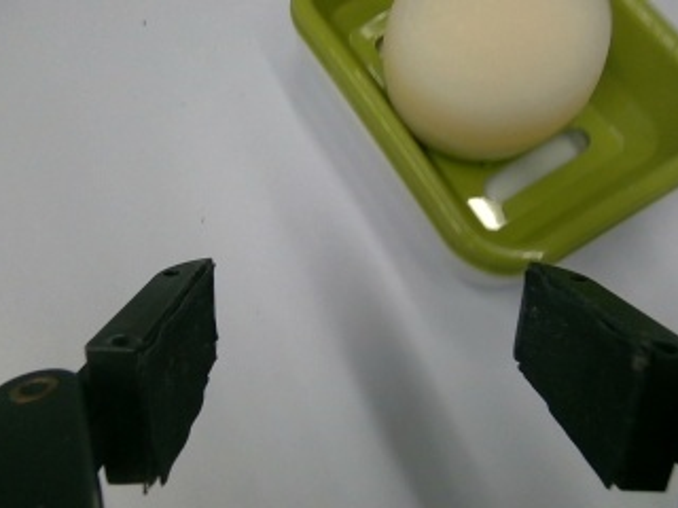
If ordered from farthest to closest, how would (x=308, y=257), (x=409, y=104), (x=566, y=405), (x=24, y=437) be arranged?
(x=308, y=257), (x=409, y=104), (x=566, y=405), (x=24, y=437)

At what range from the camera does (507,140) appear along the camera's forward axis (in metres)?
0.141

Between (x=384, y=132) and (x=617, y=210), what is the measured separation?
0.071 m

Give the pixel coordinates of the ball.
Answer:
[494,68]

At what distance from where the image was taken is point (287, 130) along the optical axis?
0.587 ft

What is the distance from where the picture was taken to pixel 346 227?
0.553ft

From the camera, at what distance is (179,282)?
0.278ft

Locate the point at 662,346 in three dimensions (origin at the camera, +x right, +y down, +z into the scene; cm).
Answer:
(4.6, 1.3, 6.7)

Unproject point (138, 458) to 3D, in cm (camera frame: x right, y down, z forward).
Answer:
(-3.0, 3.0, 6.6)

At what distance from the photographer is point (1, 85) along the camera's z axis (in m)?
0.193

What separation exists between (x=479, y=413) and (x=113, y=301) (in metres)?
0.136

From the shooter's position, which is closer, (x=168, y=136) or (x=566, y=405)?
(x=566, y=405)

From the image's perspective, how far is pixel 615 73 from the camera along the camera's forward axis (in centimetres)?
16.0

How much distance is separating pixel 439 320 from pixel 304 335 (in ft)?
0.154

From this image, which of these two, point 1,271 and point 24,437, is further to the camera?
point 1,271

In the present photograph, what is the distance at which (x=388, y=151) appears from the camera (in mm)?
142

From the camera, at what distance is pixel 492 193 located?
0.165 metres

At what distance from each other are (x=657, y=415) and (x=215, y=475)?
133 millimetres
